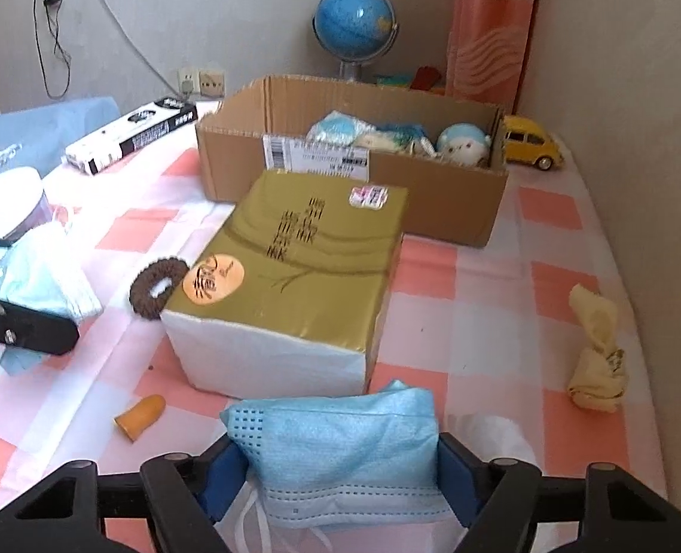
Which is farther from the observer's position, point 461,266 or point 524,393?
point 461,266

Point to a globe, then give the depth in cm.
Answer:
[356,21], 95.1 cm

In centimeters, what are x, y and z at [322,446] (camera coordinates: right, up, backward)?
(-0.5, -4.6, -11.5)

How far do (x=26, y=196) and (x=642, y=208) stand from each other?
1.524ft

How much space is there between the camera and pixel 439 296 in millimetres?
280

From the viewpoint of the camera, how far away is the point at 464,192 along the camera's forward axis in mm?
288

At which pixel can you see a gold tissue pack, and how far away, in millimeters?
(293, 272), 204 millimeters

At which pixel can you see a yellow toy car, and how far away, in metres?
[532, 144], 0.413 metres

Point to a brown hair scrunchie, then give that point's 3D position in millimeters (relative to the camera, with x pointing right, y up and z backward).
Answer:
(156, 289), at (-120, -6, -275)

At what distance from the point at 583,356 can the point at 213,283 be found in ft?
0.655

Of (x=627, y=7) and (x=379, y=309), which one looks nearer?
(x=379, y=309)

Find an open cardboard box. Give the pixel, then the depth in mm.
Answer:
[418,189], 296 mm

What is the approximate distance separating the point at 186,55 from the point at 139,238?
4.026 ft

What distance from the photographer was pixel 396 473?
0.371 ft

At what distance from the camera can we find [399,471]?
0.113m

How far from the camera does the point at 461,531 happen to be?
16.9 cm

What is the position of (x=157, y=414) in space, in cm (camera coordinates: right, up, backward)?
(-9.5, -6.9, -20.9)

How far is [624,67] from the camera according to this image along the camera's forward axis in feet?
1.077

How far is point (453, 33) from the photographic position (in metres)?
0.769

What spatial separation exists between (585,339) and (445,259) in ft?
0.365

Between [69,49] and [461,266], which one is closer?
[461,266]

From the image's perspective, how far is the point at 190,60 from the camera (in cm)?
128.4

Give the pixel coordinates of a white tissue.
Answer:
(496, 434)
